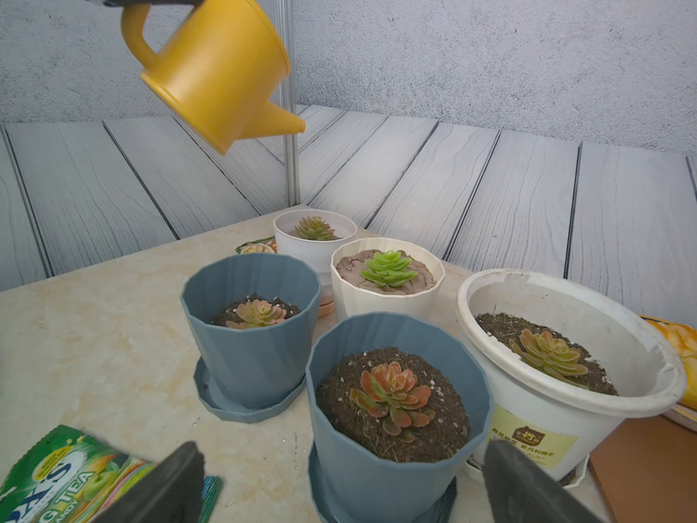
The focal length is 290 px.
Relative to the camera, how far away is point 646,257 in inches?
17.54

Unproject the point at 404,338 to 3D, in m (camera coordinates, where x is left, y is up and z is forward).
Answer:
(-0.053, -0.070, 0.276)

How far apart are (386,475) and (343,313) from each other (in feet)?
0.618

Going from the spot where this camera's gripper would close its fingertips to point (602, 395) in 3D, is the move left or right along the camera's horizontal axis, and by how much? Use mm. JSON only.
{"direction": "right", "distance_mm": 165}

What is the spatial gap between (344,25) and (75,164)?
0.611m

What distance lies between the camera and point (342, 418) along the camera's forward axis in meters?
0.221

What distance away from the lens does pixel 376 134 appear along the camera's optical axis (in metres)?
0.706

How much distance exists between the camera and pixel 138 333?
403 millimetres

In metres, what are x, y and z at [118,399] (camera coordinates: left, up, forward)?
(0.258, -0.144, 0.318)

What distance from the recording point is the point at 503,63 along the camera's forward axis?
0.520 meters

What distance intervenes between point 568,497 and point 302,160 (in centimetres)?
88.9

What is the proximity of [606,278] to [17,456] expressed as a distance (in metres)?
0.783

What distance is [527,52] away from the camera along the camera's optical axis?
19.52 inches

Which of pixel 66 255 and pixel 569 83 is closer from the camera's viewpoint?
pixel 569 83

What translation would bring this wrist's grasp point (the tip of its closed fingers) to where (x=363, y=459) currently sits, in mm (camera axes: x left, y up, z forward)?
(-9, -50, 71)

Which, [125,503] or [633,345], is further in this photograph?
[633,345]

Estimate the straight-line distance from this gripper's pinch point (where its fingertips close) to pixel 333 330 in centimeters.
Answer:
15.8

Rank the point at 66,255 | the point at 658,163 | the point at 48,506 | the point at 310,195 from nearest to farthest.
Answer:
the point at 48,506
the point at 658,163
the point at 66,255
the point at 310,195

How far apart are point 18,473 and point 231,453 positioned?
17.2cm

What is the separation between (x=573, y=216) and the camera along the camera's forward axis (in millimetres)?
496

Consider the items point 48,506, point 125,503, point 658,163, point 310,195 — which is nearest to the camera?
point 125,503

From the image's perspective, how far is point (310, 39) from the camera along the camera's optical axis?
0.761 meters

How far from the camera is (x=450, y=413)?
22.3cm

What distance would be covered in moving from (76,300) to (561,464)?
2.140 ft

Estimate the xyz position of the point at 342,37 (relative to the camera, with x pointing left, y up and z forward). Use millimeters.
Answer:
(15, 477, 702)

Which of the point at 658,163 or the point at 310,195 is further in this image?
the point at 310,195

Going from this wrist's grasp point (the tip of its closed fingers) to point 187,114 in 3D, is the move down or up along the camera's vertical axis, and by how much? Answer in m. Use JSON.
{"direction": "up", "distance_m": 0.168}
